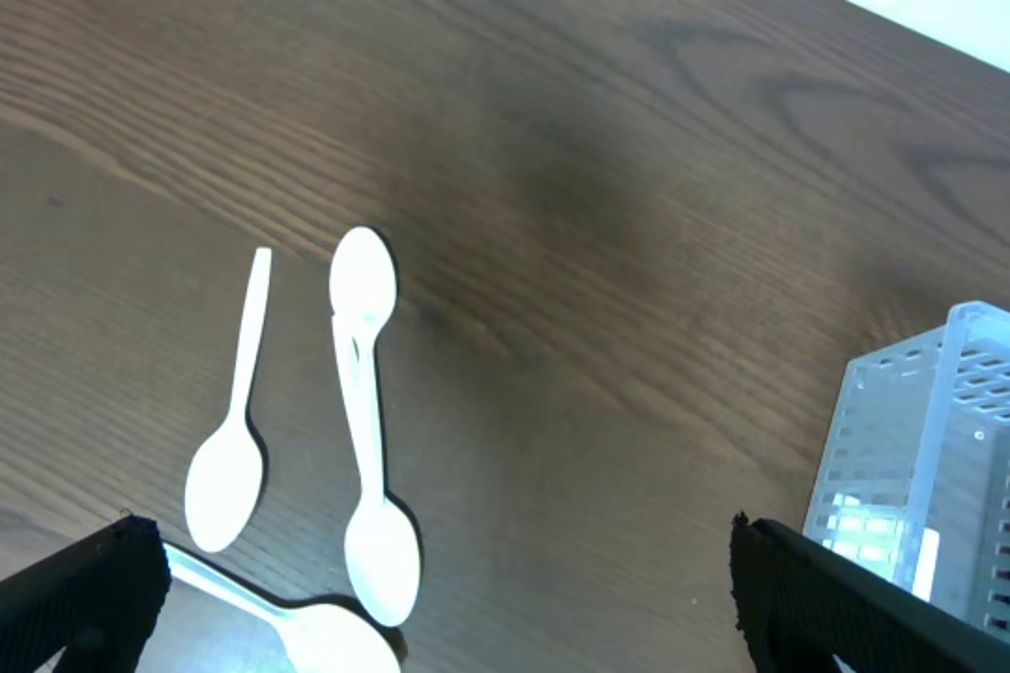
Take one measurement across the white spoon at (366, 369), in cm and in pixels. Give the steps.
True size ~ 21.9 cm
Edges: (354, 229), (388, 625)
Size in the image = sqrt((388 - 354)**2 + (625 - 229)**2) = 397 px
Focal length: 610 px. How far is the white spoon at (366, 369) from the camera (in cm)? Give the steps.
Depth = focal length * true size / size in the image = 610 * 21.9 / 397 = 33.6 cm
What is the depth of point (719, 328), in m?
0.372
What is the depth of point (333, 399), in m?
0.343
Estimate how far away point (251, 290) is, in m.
0.353
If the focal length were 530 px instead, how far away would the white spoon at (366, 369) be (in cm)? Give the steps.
Depth = focal length * true size / size in the image = 530 * 21.9 / 397 = 29.2 cm
